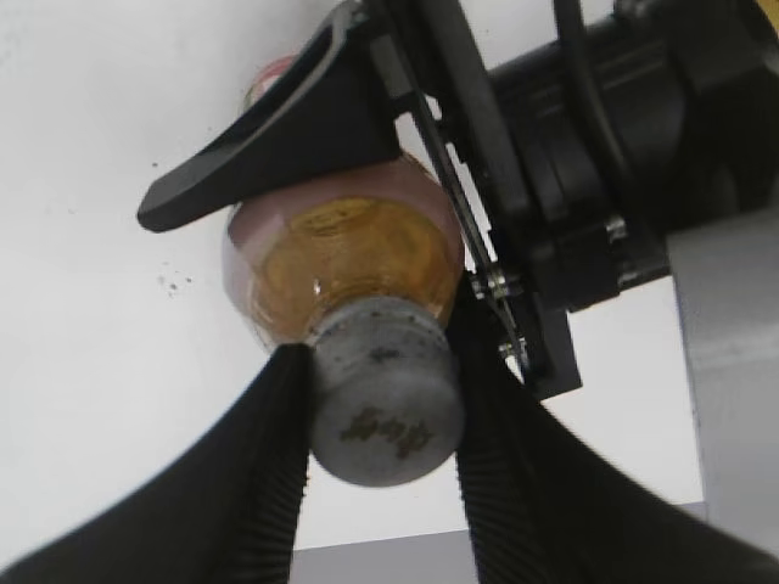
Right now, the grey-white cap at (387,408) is 0.020 metres from the gripper tips.
